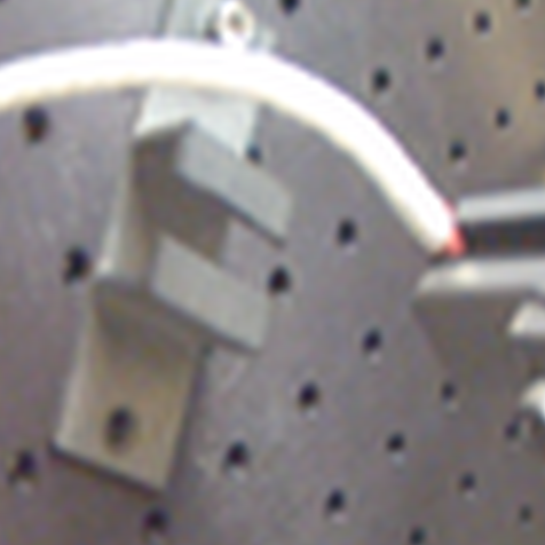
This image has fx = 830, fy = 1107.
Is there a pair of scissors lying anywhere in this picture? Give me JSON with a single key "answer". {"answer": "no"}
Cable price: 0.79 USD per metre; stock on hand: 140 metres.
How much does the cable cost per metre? 0.79 USD per metre
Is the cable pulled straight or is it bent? Bent in an arc
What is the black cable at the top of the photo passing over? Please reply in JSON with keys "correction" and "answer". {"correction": "The cable is white, not black.", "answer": "It passes over a grey bracket and a surface full of holes."}
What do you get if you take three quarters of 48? Three quarters of 48 is 36.
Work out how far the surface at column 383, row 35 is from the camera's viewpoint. 230 millimetres
